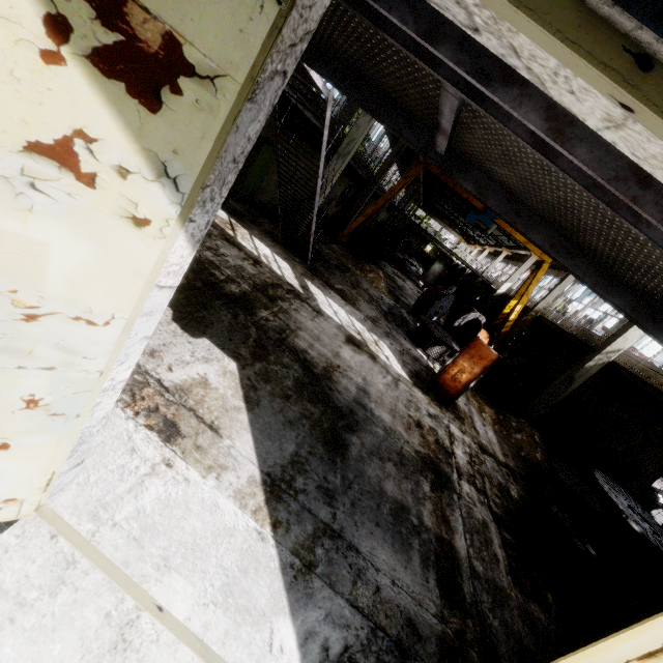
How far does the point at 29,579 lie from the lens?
2242 mm

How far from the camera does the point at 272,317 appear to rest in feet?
24.0

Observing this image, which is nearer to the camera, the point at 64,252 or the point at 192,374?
the point at 64,252

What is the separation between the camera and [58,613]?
221 centimetres

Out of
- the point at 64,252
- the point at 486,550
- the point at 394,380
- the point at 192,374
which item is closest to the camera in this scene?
the point at 64,252

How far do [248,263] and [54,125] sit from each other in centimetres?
794

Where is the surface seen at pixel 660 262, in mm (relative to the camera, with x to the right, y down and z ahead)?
(2230, -467, 2248)

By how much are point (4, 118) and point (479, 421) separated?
11.8 m

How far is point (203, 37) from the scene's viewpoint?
1.14 metres

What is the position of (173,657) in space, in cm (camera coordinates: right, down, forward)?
(-112, 231, 235)

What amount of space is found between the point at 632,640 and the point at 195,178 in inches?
112

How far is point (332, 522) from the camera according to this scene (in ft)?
13.3

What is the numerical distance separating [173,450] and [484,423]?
10051 millimetres

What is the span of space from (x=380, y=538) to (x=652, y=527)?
5.84 m

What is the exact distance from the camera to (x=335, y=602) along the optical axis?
3.34 metres

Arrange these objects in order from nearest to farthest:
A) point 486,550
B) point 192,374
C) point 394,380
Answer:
point 192,374 → point 486,550 → point 394,380

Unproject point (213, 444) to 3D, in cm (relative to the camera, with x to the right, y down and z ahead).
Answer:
(-138, 133, 388)

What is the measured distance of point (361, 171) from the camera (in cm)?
1772

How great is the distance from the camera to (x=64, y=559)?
2391 mm

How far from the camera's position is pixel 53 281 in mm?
1430

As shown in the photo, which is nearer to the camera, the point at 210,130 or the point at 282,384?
the point at 210,130

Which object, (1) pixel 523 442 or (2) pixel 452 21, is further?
(1) pixel 523 442

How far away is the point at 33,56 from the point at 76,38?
0.13 metres
